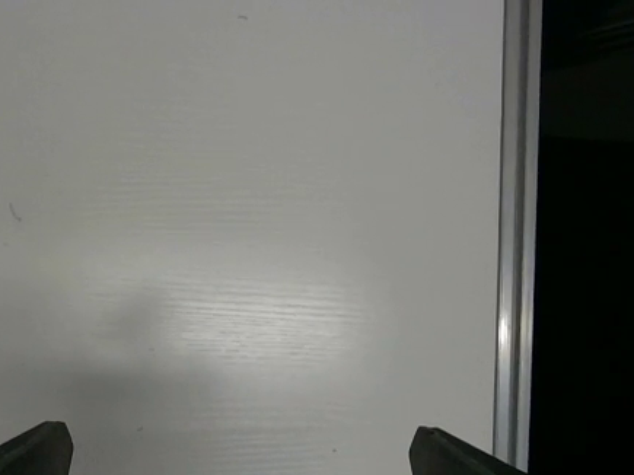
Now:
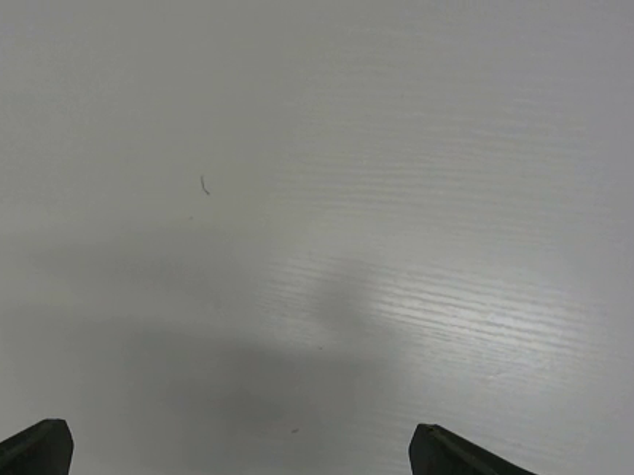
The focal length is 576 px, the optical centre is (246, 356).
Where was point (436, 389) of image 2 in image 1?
[239, 385]
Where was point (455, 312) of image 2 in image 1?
[243, 317]
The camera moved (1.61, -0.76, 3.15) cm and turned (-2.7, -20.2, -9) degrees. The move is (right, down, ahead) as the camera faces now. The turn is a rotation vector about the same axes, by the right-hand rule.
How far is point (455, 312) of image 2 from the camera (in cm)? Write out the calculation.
In image 1: (243, 317)
Lens distortion: small
Corrected for the turn = (243, 317) rotated by (2.7, 20.2, 9) degrees = (463, 303)
Disparity in y = 303 - 312 = -9 px, too small to triangulate
Estimated depth ≈ 30.3 cm
